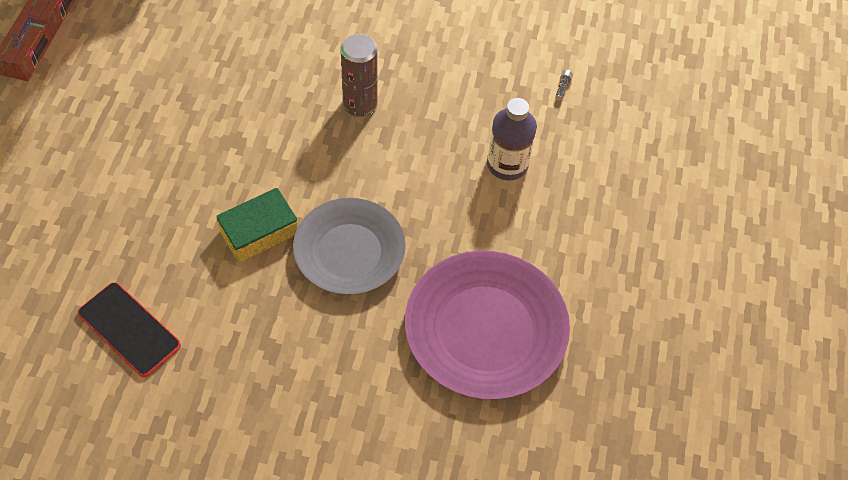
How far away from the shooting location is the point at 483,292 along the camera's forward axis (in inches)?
57.67

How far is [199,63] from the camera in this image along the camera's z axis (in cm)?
165.9

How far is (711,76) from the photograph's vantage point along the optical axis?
168.6 centimetres

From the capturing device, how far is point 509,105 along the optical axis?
4.815 ft

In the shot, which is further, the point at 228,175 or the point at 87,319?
the point at 228,175

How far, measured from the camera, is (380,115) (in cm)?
162.0

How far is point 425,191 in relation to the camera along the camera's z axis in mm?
1552

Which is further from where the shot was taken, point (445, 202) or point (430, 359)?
point (445, 202)

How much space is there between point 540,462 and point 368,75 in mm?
598

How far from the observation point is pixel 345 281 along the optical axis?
1460 mm

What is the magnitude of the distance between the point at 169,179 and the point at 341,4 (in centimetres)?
42.3

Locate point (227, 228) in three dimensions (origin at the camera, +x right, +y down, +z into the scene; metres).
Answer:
(-0.270, -0.016, 1.459)

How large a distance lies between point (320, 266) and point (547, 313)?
0.32 meters

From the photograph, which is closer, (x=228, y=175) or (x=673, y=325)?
(x=673, y=325)

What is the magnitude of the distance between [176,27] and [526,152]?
609 mm

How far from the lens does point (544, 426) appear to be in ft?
4.50

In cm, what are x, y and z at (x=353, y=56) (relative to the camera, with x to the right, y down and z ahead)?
(-10.0, -26.0, 150.4)

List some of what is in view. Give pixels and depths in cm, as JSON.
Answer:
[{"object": "plate", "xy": [349, 245], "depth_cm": 149.5}, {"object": "bottle", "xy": [511, 141], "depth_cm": 148.7}]
